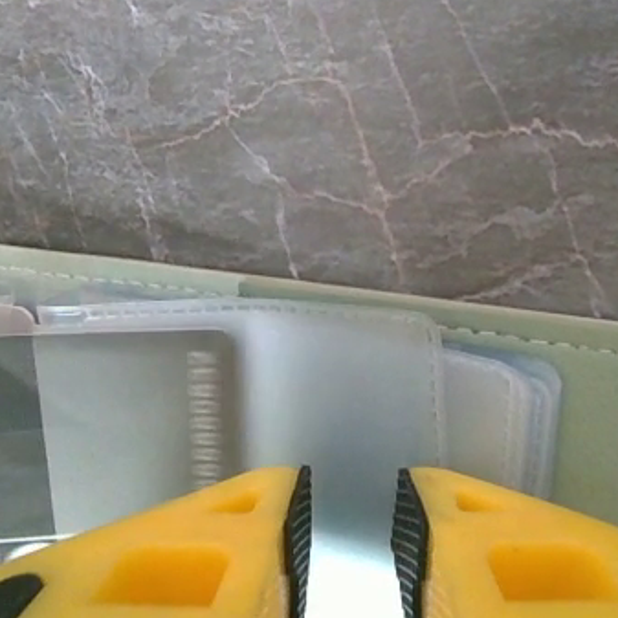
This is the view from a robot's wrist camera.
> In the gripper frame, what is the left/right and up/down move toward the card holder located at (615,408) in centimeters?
3.0 to the right; 1.6 up
